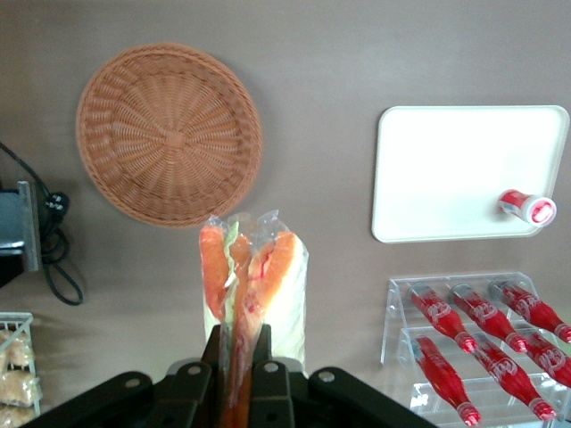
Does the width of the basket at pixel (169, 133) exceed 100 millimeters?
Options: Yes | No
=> Yes
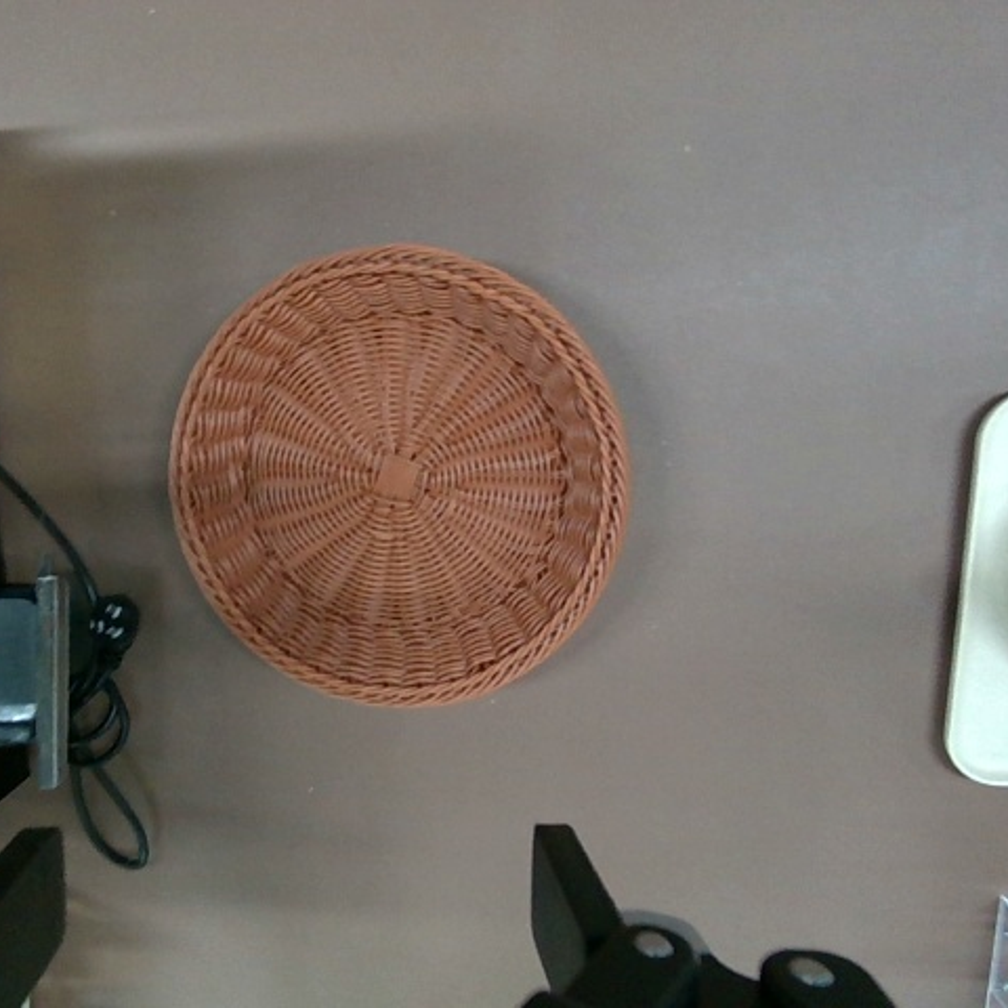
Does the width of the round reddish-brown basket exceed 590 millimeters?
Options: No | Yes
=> No
